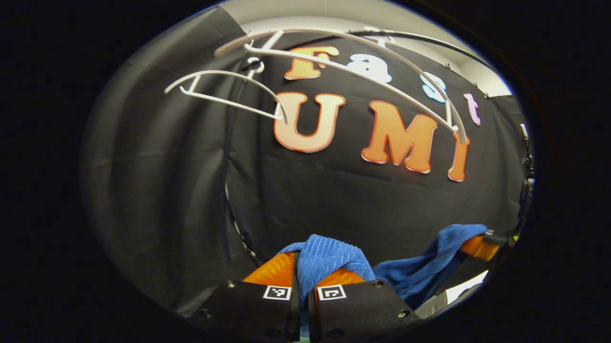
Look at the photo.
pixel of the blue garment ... (x=329, y=255)
